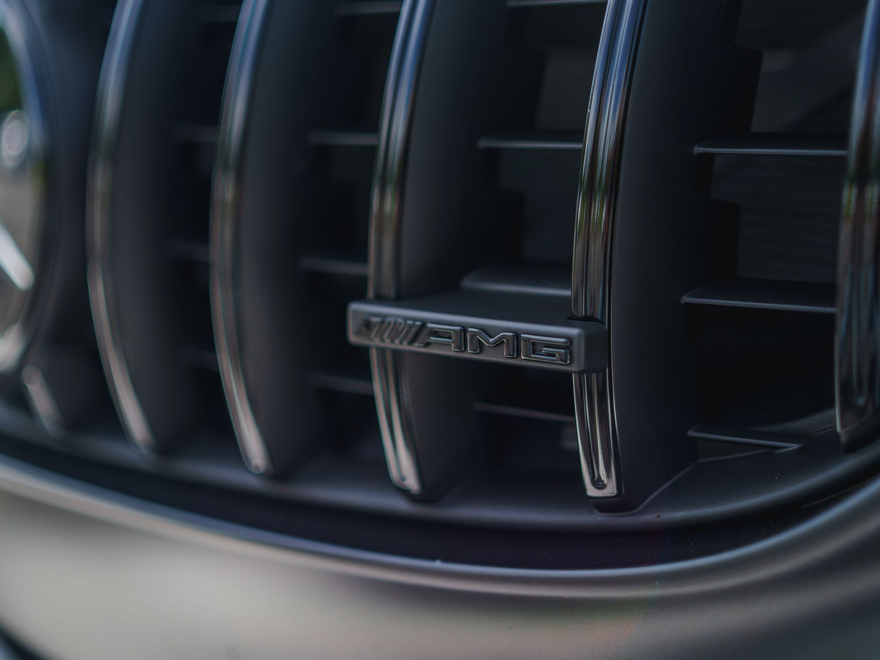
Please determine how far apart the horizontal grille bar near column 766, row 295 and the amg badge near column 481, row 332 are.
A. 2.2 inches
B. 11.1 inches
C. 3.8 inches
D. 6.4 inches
C
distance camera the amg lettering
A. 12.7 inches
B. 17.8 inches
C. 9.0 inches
B
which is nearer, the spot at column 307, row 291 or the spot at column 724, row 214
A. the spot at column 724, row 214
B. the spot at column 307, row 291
A
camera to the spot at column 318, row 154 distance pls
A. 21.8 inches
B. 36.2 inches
A
